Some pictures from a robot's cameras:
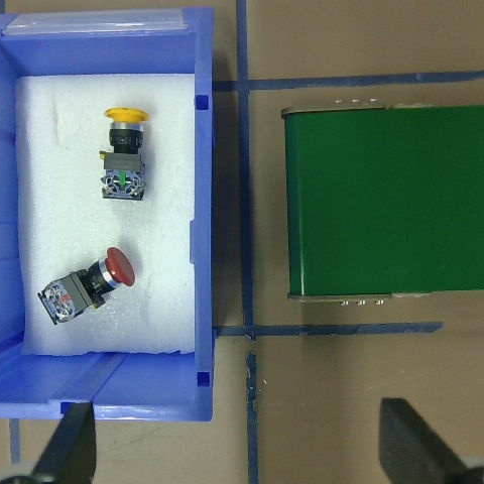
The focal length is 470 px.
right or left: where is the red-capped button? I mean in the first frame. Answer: left
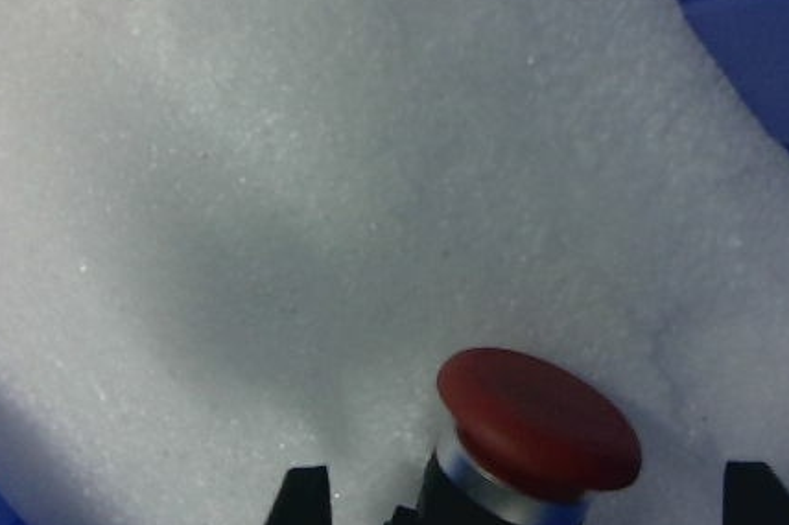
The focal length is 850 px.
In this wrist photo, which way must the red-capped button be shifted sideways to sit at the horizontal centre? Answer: left
